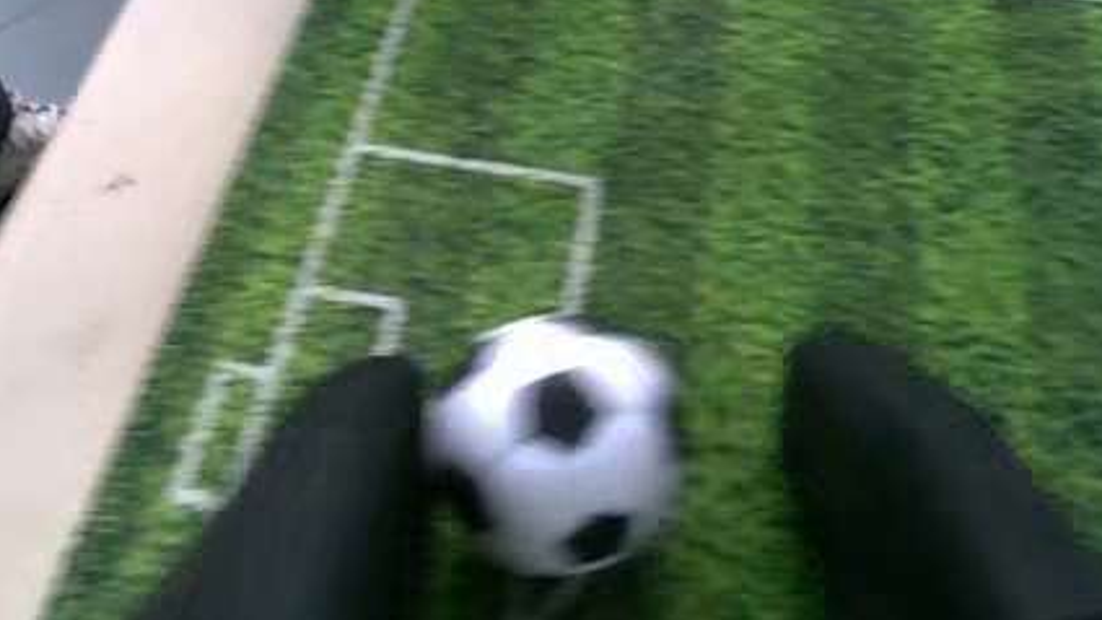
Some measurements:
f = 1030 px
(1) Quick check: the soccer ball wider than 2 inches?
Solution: No
